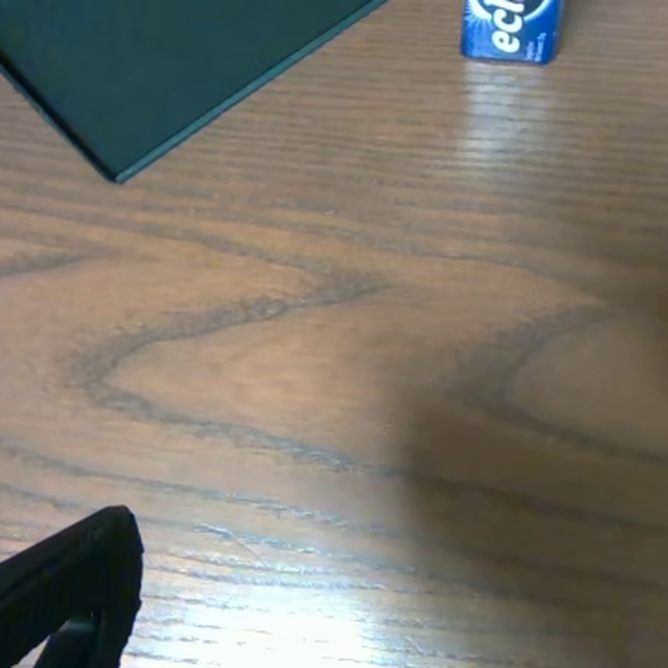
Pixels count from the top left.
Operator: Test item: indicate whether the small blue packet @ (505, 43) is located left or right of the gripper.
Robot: I'd say right.
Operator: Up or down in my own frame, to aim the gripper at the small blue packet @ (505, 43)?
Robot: Move up.
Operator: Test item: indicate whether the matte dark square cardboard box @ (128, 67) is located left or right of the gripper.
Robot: I'd say left.
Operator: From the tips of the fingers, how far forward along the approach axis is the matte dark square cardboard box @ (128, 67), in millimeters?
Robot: Approximately 158 mm.
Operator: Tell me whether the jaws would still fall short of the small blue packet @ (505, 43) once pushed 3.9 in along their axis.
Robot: Yes
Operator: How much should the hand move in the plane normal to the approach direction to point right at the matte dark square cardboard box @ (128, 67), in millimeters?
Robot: You'd move 105 mm left and 68 mm up.
